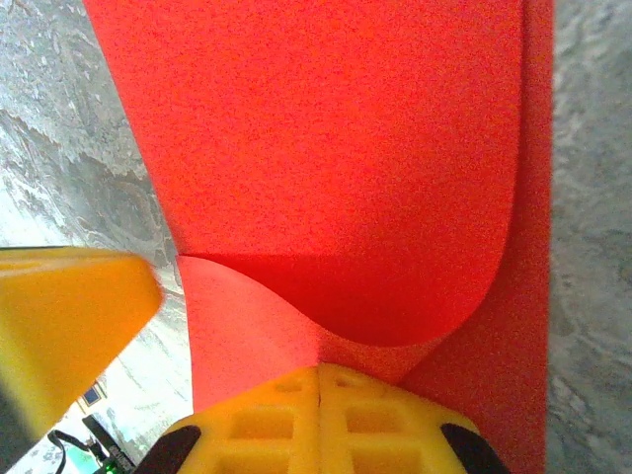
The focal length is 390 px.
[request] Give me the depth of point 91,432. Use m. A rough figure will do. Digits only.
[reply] 0.42
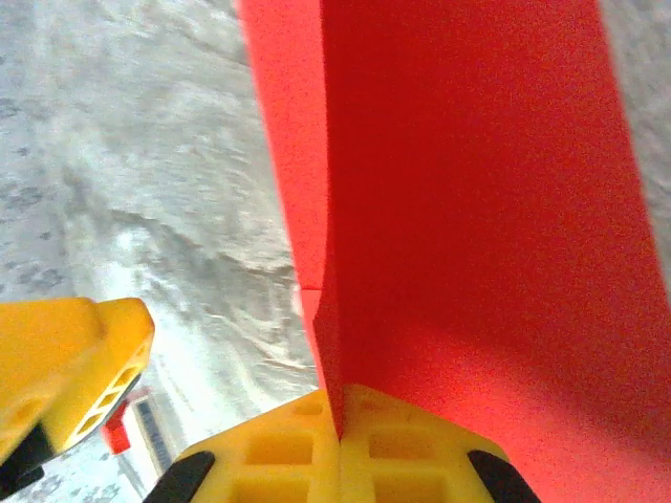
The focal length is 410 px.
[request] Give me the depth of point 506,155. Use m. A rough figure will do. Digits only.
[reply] 0.08
